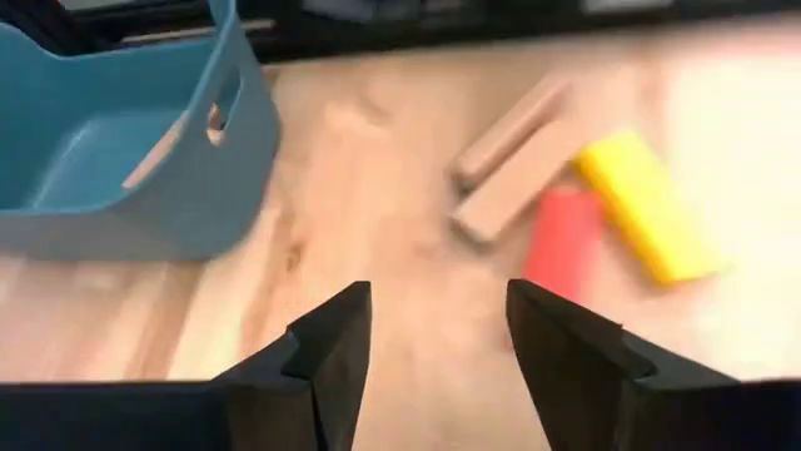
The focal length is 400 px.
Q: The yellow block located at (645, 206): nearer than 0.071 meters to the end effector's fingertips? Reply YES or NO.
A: NO
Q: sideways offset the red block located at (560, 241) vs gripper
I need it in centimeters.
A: Close to 5.9 centimeters right.
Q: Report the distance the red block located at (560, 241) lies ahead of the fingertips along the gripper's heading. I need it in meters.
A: 0.068 meters more.
